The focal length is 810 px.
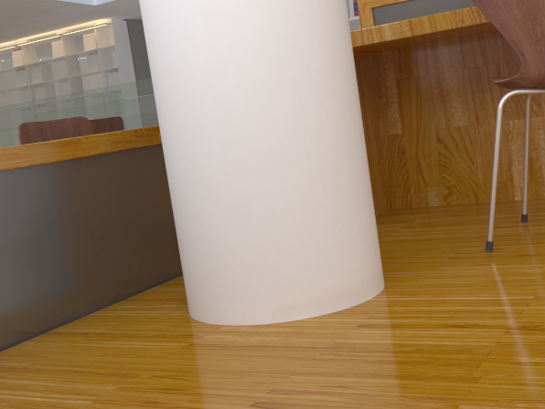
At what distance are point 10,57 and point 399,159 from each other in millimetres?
13859

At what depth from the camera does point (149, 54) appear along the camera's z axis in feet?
5.42

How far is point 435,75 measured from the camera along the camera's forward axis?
8.92 feet

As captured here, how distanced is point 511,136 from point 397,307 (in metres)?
1.28

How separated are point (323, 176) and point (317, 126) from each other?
95 mm

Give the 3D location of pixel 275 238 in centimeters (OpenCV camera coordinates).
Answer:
(1, 6, 155)

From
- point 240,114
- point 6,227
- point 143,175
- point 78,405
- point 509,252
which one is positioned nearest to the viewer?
point 78,405

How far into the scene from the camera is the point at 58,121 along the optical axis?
10.4 ft

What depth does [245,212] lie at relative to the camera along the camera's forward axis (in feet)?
5.08

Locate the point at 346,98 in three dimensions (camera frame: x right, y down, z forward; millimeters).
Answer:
(146, -211, 1608)

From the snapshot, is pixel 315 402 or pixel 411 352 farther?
pixel 411 352

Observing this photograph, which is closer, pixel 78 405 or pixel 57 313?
pixel 78 405

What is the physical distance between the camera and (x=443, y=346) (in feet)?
4.19

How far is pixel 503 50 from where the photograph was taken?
260cm

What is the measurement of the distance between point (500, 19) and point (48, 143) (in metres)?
1.06

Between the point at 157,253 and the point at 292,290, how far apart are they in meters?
0.67

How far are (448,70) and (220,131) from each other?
138cm

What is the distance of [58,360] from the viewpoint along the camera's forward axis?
1525 mm

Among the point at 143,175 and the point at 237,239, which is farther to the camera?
the point at 143,175

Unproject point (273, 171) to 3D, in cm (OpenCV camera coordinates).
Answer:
(0, -6, 153)

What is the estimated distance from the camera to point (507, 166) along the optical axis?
2654mm

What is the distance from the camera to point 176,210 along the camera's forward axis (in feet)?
5.50

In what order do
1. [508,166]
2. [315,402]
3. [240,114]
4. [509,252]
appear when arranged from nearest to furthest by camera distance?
[315,402] → [240,114] → [509,252] → [508,166]
